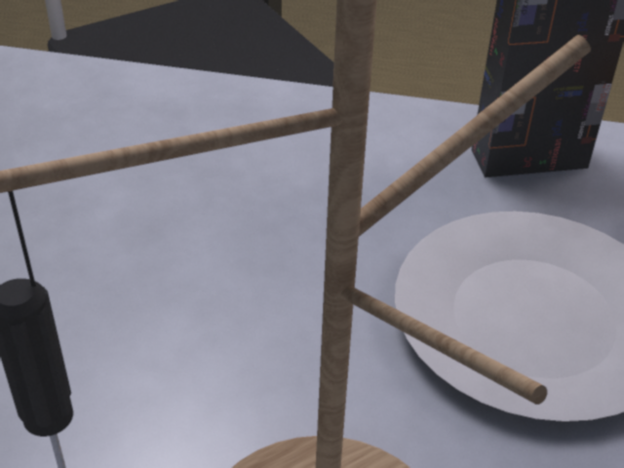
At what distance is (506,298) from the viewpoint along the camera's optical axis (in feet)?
2.300

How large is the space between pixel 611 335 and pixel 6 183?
510 mm

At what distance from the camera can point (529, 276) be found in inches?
28.32

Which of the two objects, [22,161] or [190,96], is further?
[190,96]

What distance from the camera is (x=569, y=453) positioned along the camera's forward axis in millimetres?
606

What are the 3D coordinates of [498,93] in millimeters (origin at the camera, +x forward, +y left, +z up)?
(758, -149, 112)

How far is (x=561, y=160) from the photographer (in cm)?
81.3

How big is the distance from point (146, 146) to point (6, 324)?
0.238ft

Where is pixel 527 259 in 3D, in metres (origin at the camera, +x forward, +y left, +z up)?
(0.733, -0.167, -0.020)

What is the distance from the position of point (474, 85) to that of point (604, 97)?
5.923 ft

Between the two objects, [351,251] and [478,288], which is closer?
[351,251]

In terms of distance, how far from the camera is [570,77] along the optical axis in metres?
0.755

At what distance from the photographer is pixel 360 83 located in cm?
32.5

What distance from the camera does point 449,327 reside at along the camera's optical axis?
2.216ft

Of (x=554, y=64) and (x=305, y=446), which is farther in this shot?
(x=305, y=446)

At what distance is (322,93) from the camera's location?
0.903 meters

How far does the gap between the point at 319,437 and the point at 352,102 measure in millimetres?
199
